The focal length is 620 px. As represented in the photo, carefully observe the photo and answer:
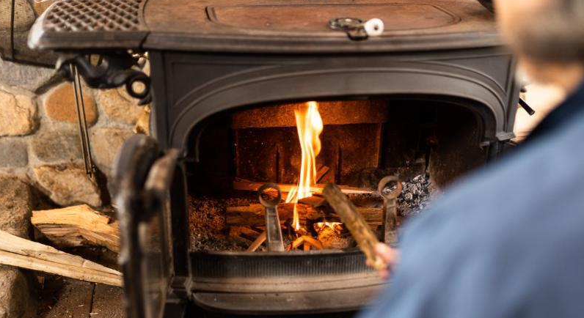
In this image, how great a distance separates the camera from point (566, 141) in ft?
1.65

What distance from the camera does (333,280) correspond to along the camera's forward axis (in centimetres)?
151

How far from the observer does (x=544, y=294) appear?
49 cm

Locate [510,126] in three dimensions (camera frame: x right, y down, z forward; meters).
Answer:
(0.52, -0.08, 1.46)

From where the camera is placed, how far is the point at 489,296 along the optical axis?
1.61ft

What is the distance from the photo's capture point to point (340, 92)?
129cm

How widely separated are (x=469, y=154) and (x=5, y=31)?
4.32ft

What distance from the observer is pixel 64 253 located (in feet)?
5.85

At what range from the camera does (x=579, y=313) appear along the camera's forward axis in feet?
1.67

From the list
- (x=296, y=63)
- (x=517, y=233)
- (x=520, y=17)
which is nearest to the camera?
(x=517, y=233)

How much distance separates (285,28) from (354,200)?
74 cm

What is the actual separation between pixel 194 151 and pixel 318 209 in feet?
1.94

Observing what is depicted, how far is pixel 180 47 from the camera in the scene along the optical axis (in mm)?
1224

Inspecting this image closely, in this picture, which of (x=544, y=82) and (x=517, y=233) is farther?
(x=544, y=82)

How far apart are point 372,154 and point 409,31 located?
64 cm

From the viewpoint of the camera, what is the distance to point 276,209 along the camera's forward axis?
1658 millimetres

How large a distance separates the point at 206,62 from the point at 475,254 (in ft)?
2.88

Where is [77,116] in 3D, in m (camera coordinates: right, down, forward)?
(-0.65, -0.13, 1.87)

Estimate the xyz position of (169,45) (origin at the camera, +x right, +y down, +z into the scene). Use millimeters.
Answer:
(-243, -226, 1226)

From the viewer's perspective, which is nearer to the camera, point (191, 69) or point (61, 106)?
point (191, 69)

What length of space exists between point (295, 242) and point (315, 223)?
0.43 feet

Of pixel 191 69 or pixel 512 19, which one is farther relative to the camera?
pixel 191 69

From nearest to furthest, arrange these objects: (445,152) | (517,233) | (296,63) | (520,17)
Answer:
(517,233) < (520,17) < (296,63) < (445,152)
